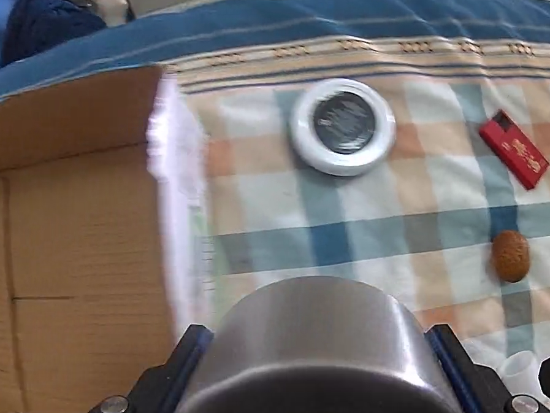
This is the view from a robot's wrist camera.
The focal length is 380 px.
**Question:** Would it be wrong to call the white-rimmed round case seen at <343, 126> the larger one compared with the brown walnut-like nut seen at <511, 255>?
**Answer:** no

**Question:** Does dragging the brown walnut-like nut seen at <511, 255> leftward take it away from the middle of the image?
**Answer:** no

